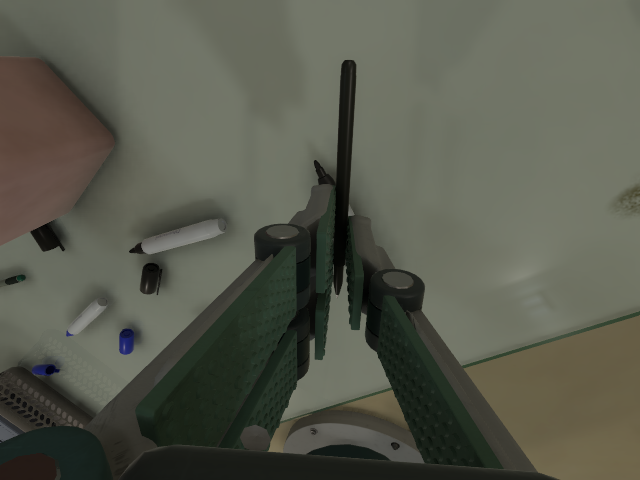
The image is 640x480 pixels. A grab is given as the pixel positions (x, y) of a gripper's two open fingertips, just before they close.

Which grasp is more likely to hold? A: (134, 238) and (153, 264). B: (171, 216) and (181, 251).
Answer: B

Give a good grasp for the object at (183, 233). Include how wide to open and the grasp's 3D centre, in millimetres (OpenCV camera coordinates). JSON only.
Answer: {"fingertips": [[168, 217], [188, 251]], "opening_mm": 38, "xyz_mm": [-138, -5, 328]}

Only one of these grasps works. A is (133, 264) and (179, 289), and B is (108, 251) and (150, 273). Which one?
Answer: A

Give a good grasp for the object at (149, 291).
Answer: [[133, 261], [179, 285]]

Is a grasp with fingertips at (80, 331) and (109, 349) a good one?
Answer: No

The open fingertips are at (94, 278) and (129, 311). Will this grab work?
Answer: No

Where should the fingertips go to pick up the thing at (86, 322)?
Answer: [[78, 305], [101, 325]]

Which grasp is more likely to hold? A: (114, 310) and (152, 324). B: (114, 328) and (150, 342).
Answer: B

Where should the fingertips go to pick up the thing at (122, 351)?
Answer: [[113, 329], [152, 344]]

